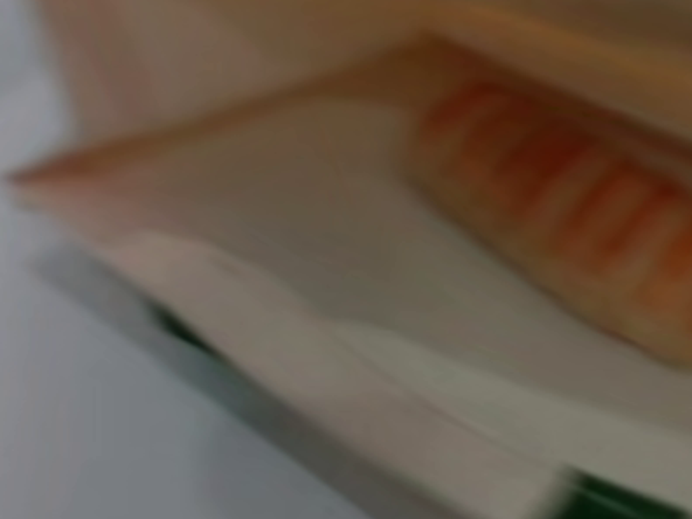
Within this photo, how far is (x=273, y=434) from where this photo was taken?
1.063 feet

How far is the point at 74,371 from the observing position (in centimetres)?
34.9

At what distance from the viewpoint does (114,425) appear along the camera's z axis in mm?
331

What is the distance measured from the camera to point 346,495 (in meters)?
0.31

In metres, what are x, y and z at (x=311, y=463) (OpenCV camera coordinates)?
(-0.010, 0.061, 0.316)

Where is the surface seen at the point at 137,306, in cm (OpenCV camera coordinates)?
(-7.0, 1.6, 36.2)

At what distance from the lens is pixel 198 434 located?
0.33 metres

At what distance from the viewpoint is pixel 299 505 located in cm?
30.7

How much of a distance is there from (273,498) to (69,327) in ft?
0.32

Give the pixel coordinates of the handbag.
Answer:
[317, 198]

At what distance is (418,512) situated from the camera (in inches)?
11.96

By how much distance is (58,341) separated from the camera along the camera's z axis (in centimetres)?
35.8
